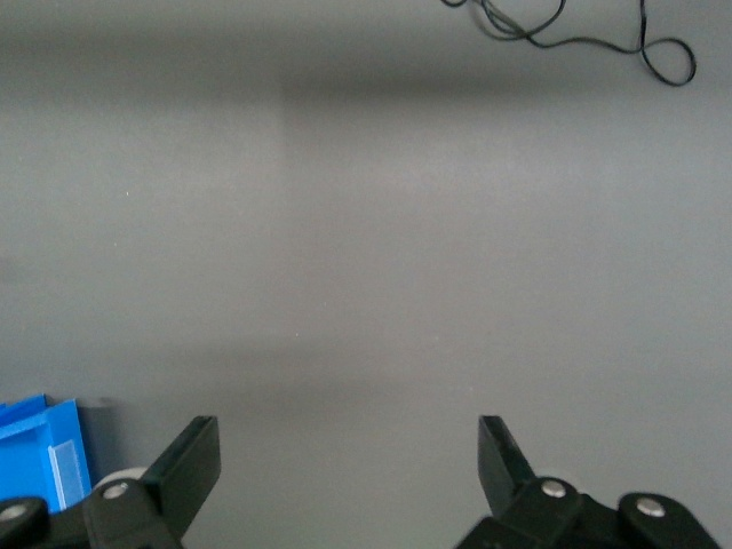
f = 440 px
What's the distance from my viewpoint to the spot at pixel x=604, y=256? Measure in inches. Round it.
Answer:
23
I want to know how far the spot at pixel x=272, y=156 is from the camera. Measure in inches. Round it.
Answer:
23
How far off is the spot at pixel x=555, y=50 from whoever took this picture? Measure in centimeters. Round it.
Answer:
56
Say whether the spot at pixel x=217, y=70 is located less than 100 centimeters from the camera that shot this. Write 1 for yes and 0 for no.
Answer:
1
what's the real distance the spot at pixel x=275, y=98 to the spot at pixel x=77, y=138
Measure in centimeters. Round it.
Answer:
27
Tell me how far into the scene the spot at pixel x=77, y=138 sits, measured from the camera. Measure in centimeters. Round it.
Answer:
58
